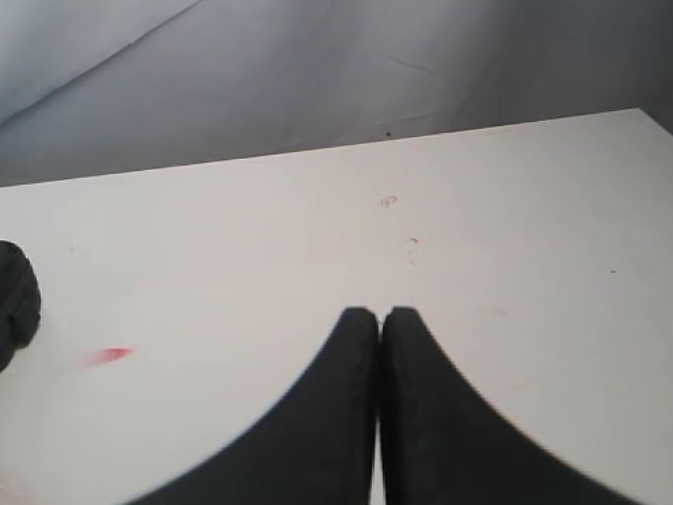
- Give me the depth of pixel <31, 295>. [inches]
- In this image, the depth of pixel <31, 295> is roughly 19 inches.
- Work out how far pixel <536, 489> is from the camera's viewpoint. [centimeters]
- The z-distance from the camera to pixel <536, 489> is 6 centimeters.
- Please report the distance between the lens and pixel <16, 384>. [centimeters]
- Relative to the camera, pixel <16, 384> sits at a depth of 44 centimeters.
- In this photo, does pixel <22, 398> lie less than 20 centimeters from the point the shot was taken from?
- no
